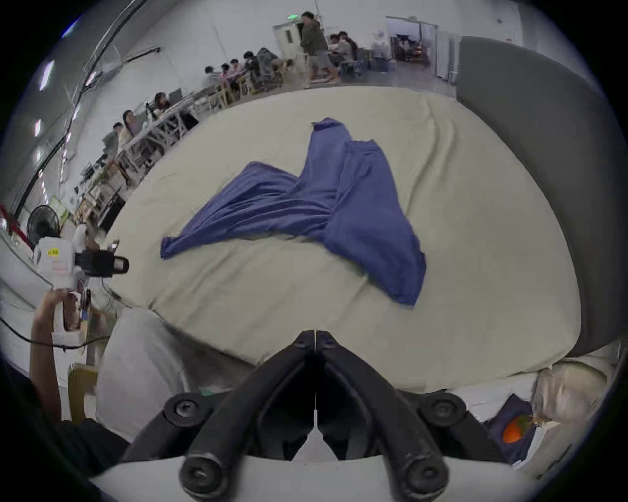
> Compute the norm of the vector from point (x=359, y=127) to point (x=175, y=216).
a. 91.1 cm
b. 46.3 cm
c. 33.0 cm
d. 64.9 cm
d
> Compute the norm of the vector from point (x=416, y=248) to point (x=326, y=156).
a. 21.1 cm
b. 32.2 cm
b
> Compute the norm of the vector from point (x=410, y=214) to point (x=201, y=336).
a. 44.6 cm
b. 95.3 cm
a
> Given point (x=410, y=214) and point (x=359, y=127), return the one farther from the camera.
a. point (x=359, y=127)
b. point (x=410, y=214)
a
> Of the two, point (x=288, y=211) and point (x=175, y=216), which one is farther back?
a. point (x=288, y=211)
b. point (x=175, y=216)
b
